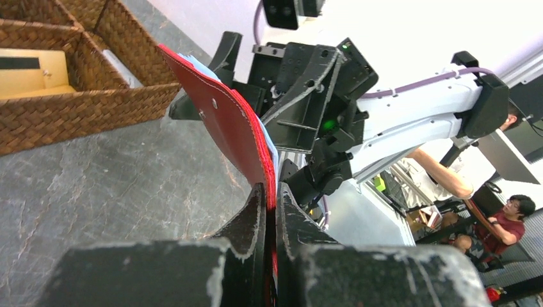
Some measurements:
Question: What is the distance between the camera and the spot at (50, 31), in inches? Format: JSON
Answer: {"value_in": 11.7}

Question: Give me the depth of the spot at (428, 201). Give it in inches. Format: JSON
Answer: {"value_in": 53.9}

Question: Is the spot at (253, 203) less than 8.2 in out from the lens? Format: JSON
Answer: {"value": true}

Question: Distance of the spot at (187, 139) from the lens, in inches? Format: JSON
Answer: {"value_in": 18.0}

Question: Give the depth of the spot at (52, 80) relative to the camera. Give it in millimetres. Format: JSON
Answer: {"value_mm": 324}

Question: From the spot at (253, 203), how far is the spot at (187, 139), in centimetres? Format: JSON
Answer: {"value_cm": 37.4}

